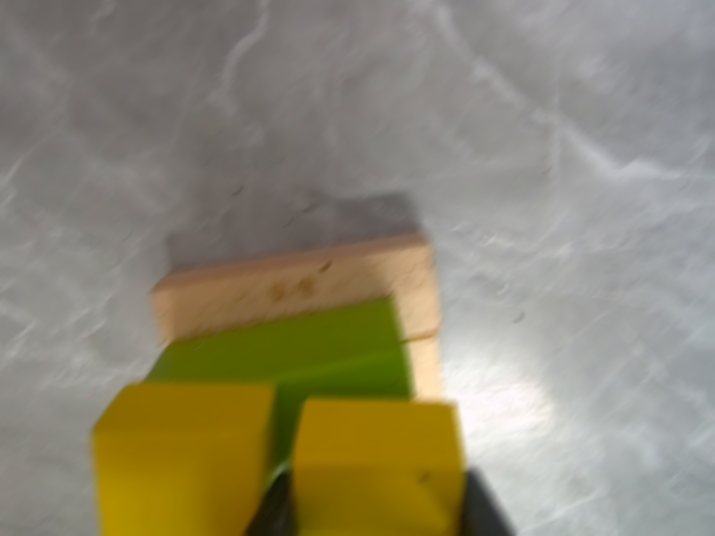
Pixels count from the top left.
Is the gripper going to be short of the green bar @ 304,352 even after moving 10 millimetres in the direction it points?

Yes.

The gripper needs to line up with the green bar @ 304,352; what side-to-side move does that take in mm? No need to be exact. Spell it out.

Left sixteen millimetres.

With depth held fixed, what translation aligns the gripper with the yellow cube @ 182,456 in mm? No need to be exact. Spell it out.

Left thirty-five millimetres and up fifteen millimetres.

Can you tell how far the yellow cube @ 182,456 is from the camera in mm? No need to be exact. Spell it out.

Eighty-five millimetres.

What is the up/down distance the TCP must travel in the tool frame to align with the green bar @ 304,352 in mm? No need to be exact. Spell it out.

Up seventeen millimetres.

